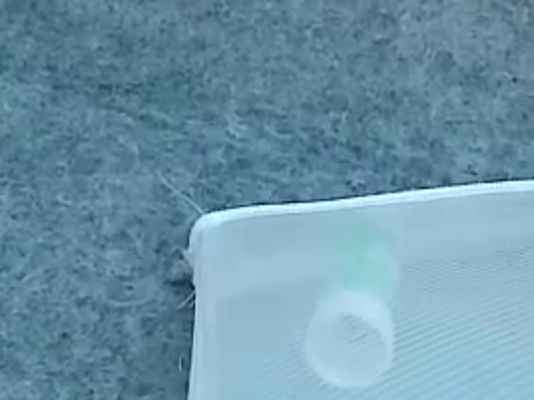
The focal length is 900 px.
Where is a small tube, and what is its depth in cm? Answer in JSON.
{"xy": [351, 327], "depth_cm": 24.4}
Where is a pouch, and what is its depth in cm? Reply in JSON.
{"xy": [533, 365], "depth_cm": 24.1}
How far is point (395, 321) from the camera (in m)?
0.244
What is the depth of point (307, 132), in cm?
26.5
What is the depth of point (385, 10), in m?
0.268
